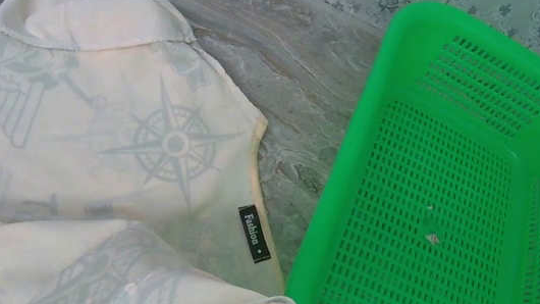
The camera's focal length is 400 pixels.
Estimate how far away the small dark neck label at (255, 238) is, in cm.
35.1
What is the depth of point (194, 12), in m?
0.415
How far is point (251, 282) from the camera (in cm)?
33.2
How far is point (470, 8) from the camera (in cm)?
45.7
